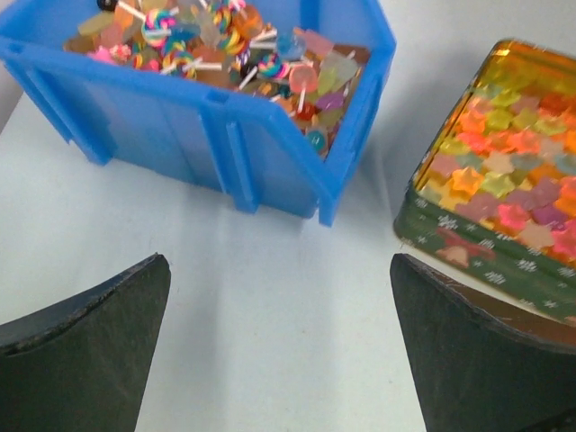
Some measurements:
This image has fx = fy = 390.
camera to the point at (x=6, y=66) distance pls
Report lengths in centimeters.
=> 23.1cm
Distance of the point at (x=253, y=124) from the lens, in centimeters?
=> 19.9cm
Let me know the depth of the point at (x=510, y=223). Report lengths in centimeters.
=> 26.3cm
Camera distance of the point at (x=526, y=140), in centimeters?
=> 29.5cm
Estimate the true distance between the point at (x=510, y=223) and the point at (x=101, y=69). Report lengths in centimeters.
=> 27.4cm
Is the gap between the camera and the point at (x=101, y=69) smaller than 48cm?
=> yes
